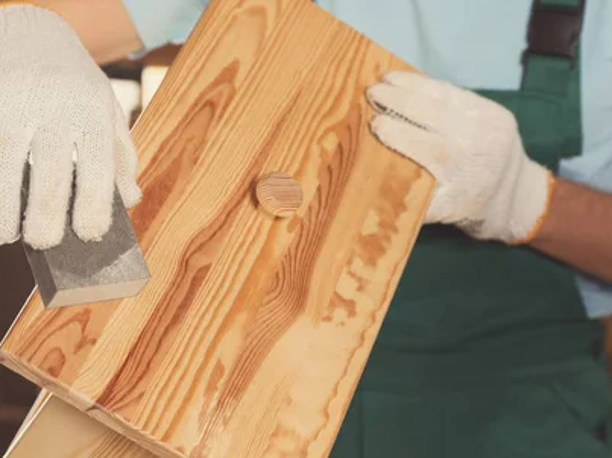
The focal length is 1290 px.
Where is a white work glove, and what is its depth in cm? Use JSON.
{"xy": [40, 128], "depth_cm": 94.6}
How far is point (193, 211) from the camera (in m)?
0.975
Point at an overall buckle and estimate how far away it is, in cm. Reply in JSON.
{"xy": [556, 23], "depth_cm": 128.5}
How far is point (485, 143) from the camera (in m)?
1.195
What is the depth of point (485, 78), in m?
1.358
